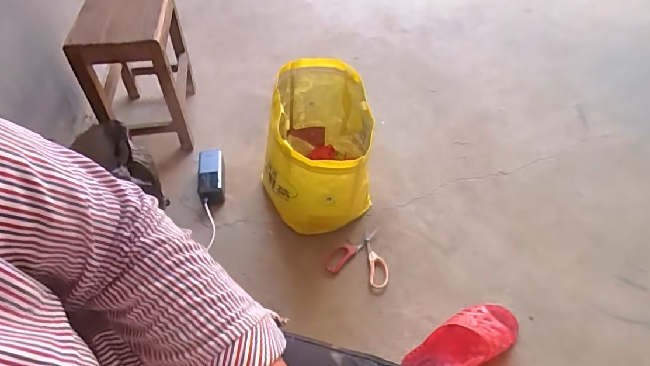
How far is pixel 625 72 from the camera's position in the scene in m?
1.217

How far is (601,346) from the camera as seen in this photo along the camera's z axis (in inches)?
29.67

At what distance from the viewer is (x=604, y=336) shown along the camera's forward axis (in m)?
0.765

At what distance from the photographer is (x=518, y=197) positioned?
3.260 feet

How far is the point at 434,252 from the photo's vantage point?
0.882 meters

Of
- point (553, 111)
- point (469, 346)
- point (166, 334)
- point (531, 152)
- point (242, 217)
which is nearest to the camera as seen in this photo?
point (166, 334)

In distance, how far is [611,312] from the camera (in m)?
0.796

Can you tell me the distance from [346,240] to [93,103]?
0.636m

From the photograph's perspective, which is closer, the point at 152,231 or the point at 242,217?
the point at 152,231

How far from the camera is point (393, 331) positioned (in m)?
0.764

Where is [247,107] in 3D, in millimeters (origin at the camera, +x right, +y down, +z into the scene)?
(-229, -220, 1218)

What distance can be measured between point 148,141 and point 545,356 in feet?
3.266

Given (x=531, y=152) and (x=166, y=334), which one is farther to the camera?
(x=531, y=152)

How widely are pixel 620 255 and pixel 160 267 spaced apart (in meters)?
0.967

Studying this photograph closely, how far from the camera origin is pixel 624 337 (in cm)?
76.4

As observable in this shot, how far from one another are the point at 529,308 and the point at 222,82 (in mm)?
1127

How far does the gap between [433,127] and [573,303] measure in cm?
51.2

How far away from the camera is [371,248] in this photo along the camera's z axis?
86.2 cm

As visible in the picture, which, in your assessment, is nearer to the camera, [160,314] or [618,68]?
[160,314]

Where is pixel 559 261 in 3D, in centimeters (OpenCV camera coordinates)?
(50.7, 17.0, 90.5)

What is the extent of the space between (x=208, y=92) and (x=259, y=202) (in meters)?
0.592

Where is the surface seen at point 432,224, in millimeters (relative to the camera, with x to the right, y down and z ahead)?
(238, 94, 923)

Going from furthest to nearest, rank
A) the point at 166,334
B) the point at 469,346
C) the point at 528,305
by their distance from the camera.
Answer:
the point at 528,305 > the point at 469,346 > the point at 166,334
